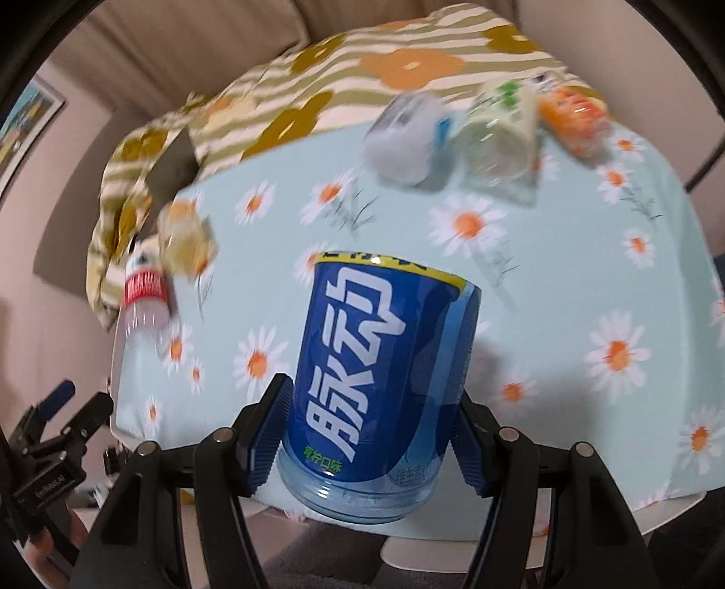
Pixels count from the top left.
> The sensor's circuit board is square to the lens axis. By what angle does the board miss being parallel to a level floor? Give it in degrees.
26°
